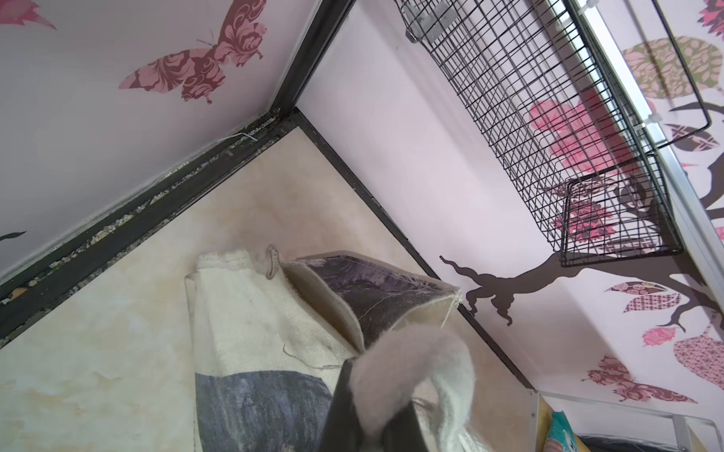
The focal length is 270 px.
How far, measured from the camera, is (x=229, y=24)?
0.28 metres

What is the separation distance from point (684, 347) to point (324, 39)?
2.651 ft

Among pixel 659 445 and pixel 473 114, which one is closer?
pixel 473 114

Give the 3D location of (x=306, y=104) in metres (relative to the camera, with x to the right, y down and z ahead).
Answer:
(-0.110, -0.227, 0.544)

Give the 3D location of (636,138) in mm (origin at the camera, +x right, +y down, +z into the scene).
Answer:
(310, -92, 300)

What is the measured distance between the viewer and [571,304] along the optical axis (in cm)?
55.7

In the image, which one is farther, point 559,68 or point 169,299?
point 169,299

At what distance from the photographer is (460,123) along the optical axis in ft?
1.40

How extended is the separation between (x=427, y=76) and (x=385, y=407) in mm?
430

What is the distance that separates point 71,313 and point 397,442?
403 mm

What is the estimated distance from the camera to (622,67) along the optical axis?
27.3 centimetres

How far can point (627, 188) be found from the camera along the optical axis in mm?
372

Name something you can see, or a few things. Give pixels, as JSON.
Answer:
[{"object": "grocery bag", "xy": [242, 316]}]

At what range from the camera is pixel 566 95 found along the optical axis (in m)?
0.33

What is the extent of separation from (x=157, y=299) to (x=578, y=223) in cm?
62.4

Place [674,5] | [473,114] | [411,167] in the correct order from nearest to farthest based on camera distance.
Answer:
[674,5] < [473,114] < [411,167]

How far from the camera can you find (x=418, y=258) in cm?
65.1

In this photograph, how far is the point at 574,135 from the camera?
36.1cm
